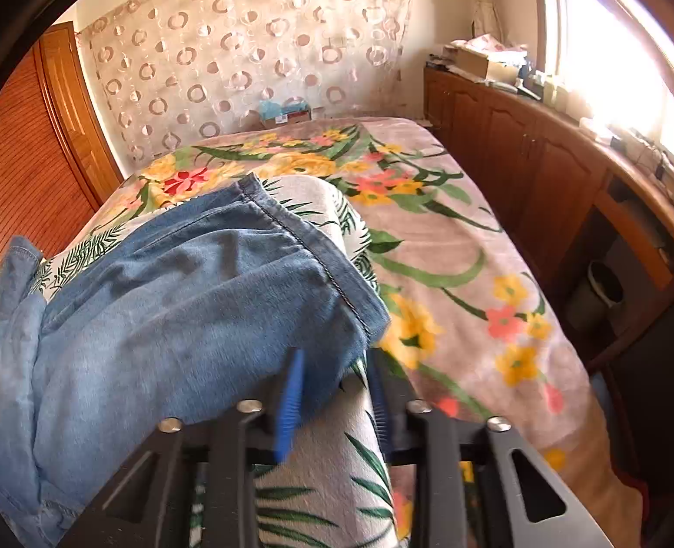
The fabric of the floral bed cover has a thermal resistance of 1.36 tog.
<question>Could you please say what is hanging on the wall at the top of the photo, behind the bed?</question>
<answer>It is a light, sheer-looking curtain decorated with rings and dots.</answer>
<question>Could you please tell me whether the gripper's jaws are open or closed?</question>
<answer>Slightly open.</answer>
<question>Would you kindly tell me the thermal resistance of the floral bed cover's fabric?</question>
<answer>The thermal resistance of the floral bed cover's fabric is 1.36 tog.</answer>
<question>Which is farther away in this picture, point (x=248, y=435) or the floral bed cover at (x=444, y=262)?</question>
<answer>The floral bed cover at (x=444, y=262), I'd say.</answer>
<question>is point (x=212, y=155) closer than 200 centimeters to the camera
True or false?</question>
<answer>True.</answer>
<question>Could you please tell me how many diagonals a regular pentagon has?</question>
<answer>A regular pentagon has five diagonals.</answer>
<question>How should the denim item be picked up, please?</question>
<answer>Please grip it firmly by a thick seam or folded edge and lift it slowly so that it doesn't drag the bedding along.</answer>
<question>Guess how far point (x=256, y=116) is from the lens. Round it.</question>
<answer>Looks like 162 centimeters.</answer>
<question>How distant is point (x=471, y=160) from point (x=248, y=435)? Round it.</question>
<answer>It comes to 153 centimeters.</answer>
